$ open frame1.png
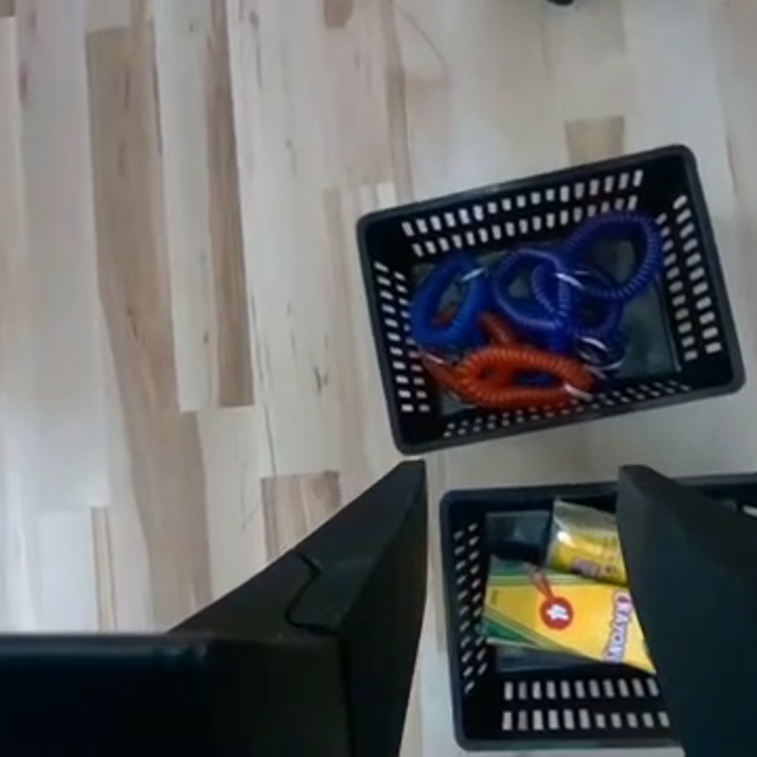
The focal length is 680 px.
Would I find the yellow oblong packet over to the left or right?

right

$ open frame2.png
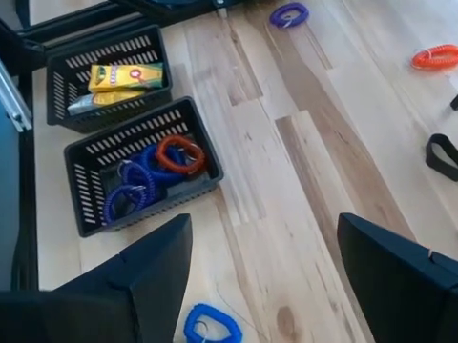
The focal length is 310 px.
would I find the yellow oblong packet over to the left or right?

left

